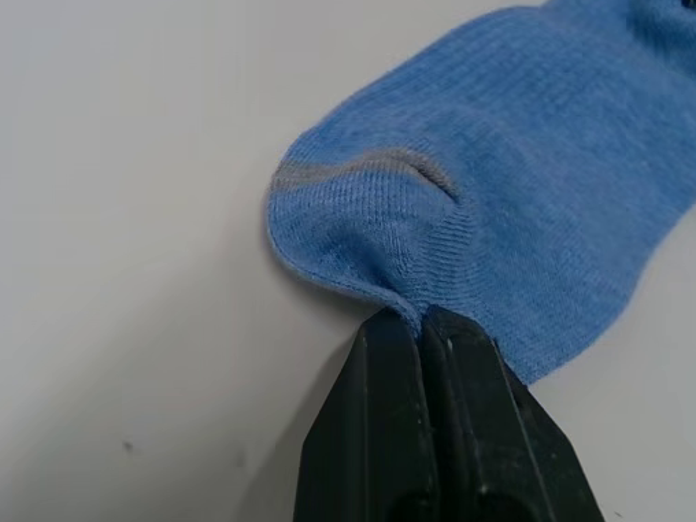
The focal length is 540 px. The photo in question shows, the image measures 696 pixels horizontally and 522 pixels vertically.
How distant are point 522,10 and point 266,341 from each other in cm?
10.8

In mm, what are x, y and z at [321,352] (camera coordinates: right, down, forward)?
(-5, 18, 104)

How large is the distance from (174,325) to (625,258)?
3.81 inches

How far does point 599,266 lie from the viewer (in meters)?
0.111

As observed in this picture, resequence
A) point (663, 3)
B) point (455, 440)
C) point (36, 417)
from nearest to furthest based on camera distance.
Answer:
point (455, 440) → point (36, 417) → point (663, 3)

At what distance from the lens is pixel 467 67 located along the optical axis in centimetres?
12.7

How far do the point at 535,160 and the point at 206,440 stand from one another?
0.089 metres

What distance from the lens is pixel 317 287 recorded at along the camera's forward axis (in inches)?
4.32

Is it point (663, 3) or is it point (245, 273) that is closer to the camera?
point (245, 273)

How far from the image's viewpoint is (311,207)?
96 millimetres

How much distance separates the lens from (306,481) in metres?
0.062

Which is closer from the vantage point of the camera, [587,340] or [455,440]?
[455,440]

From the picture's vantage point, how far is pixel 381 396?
6.6 cm

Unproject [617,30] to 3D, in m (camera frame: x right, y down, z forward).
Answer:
(0.081, -0.069, 0.155)

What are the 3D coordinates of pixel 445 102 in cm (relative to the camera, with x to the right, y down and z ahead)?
(2.3, -3.6, 12.1)

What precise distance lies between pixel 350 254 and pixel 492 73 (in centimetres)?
6.6

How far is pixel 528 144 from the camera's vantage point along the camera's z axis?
12.2 cm

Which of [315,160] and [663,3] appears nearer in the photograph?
[315,160]

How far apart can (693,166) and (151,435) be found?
144 mm

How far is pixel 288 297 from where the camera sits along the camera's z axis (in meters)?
0.107

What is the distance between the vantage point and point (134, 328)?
96 millimetres

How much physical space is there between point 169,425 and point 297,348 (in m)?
0.027

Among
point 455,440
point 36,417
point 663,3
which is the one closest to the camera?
point 455,440
